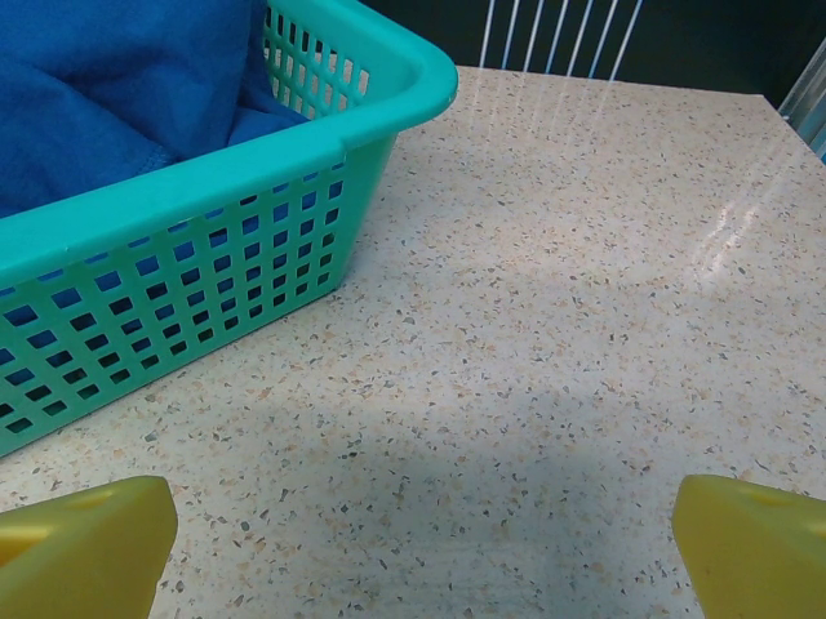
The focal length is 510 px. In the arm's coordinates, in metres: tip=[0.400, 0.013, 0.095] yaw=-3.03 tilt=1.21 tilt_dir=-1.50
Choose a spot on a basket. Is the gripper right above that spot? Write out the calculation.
Basket: at (142, 274)
Where the gripper would land: (396, 611)
Gap right in the image ~ -0.080 m
Gap up in the image ~ 0.070 m
Image right, in the arm's axes = (cos(yaw), sin(yaw)) = (cos(-3.03), sin(-3.03)) = (-0.994, -0.111)
Image up, in the arm's axes = (-sin(yaw), cos(yaw)) = (0.111, -0.994)
Move = gap right * image right + gap up * image up = -0.080 * (-0.994, -0.111) + 0.070 * (0.111, -0.994) = (0.087, -0.061) m
Goal = tip + move = (0.400, 0.013) + (0.087, -0.061) = (0.487, -0.048) m
Distance to move = sqrt(0.087**2 + (-0.061)**2) = 0.106 m
Lined up (within 0.02 m)? 0.106 >= 0.02, so no
